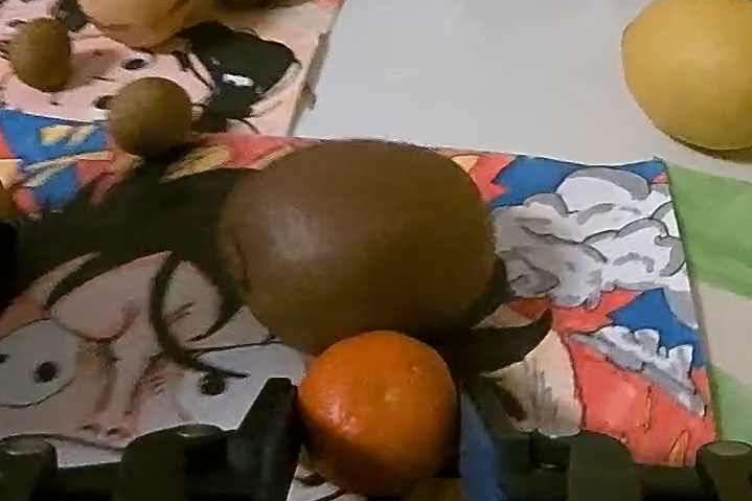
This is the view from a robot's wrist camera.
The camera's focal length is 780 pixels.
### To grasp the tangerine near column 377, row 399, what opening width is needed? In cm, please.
2.7cm

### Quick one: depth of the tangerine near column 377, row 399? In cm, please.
13.3cm

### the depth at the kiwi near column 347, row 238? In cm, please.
16.7cm

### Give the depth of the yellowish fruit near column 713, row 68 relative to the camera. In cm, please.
23.4cm

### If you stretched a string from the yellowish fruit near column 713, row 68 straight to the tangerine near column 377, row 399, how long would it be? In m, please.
0.168m

